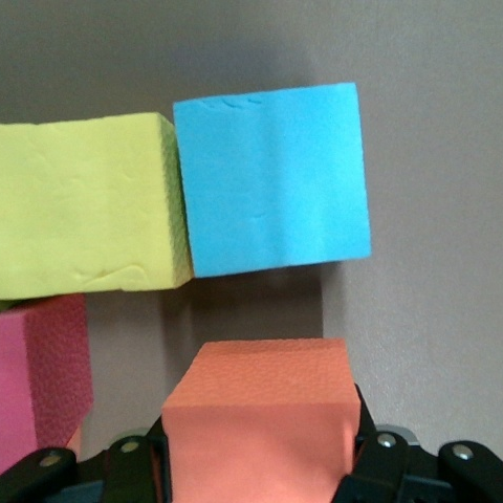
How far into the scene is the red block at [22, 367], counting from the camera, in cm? 13.8 centimetres
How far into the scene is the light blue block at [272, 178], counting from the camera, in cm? 13.5 centimetres
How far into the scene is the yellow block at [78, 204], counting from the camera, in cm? 13.4 centimetres
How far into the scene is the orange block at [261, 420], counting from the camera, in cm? 11.7 centimetres
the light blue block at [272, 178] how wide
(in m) 0.061 metres
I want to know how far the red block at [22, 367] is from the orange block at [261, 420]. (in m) 0.087 metres
